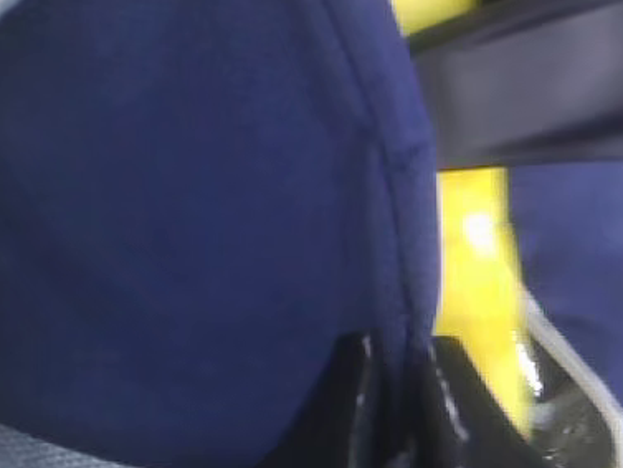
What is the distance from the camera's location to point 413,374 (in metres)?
0.104

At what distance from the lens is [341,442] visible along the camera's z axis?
88 mm

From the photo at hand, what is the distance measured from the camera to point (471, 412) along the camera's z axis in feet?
0.304

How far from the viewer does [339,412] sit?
0.094m

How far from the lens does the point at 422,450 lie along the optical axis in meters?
0.097
